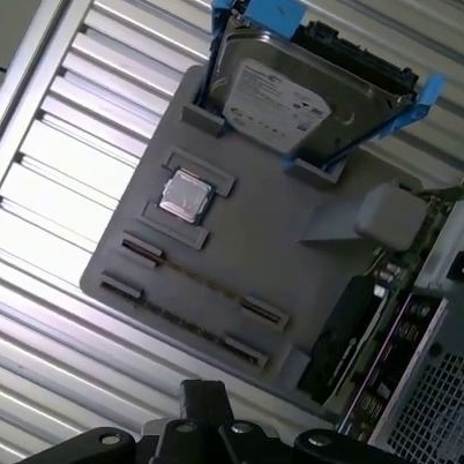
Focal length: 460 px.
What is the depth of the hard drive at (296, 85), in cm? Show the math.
Actual span ≈ 9.8 cm
Endpoints: (221, 45), (377, 128)
Span in the image = sqrt((377 - 221)^2 + (128 - 45)^2) = 177 px
Distance from the camera = focal length * actual span / span in the image = 460 * 9.8 / 177 = 25.5 cm
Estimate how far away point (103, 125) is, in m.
0.374
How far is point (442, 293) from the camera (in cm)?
33.0
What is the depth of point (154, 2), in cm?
37.3
